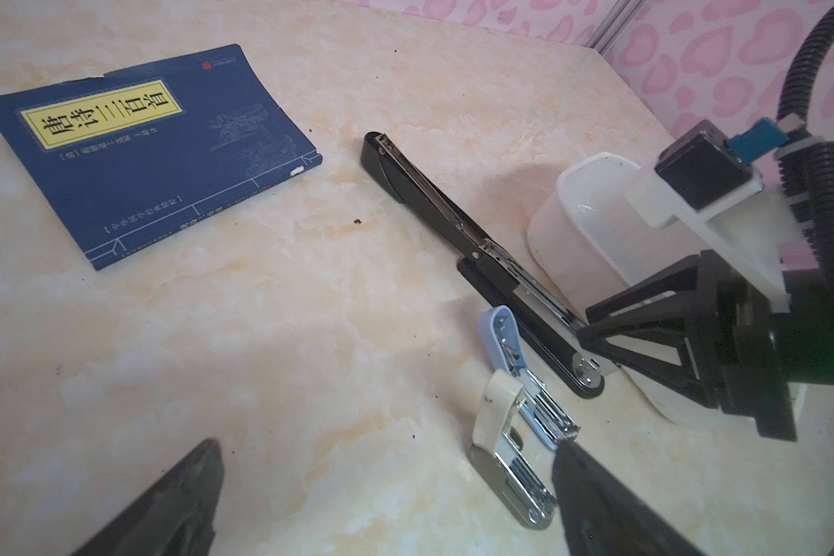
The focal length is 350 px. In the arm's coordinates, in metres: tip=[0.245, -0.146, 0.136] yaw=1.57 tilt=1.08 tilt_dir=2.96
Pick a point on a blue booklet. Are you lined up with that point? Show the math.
Blue booklet: pixel (142, 148)
Going straight down, the gripper lands at: (309, 487)
Offset right in the picture ≈ -0.145 m
Offset up in the picture ≈ 0.197 m
Picture right, in the arm's axes = (cos(yaw), sin(yaw)) = (cos(1.57), sin(1.57)) = (0.001, 1.000)
Picture up, in the arm's axes = (-sin(yaw), cos(yaw)) = (-1.000, 0.001)
Move = offset right × picture right + offset up × picture up = -0.145 × (0.001, 1.000) + 0.197 × (-1.000, 0.001) = (-0.197, -0.145) m
Target = tip + move = (0.245, -0.146) + (-0.197, -0.145) = (0.048, -0.291) m
Length of the move = √((-0.197)² + (-0.145)²) = 0.245 m
Lined up (within 0.02 m)? 0.245 ≥ 0.02, so no
